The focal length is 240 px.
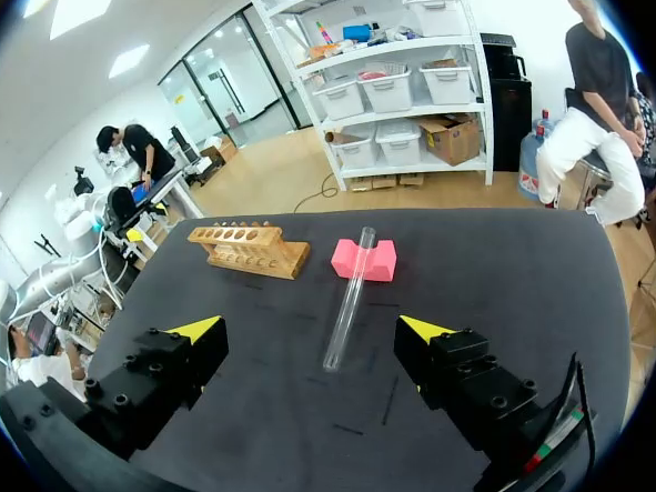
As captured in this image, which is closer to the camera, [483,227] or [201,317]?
[483,227]

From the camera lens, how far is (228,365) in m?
0.30

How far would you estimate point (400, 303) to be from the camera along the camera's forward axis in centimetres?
28.4

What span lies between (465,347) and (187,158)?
14.516 ft

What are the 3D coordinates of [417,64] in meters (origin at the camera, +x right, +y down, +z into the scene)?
(0.662, -1.277, 1.211)

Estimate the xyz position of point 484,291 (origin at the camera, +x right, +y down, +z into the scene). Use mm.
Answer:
(199, 59, 247)

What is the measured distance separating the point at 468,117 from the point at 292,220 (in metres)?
1.43

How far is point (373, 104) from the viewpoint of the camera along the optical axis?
1.19 m

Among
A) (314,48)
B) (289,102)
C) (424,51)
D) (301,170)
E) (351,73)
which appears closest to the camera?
(314,48)

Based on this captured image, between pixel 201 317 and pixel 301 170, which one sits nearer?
pixel 201 317

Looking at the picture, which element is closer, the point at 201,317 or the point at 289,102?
the point at 201,317

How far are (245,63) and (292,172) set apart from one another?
275.7 centimetres

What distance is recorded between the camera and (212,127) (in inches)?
151.48

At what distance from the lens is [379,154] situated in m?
1.62

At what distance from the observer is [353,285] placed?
308 millimetres

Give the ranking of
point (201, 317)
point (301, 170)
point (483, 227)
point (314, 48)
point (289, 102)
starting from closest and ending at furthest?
point (483, 227), point (201, 317), point (314, 48), point (301, 170), point (289, 102)

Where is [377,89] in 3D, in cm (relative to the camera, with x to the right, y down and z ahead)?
(29.1, -87.2, 108.2)

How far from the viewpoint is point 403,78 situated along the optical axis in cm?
97.8

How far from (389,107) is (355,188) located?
717mm

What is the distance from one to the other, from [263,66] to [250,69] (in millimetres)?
866

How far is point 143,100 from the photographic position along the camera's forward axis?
2.83 meters

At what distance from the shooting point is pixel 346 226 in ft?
1.36

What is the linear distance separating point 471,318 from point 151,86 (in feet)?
18.47
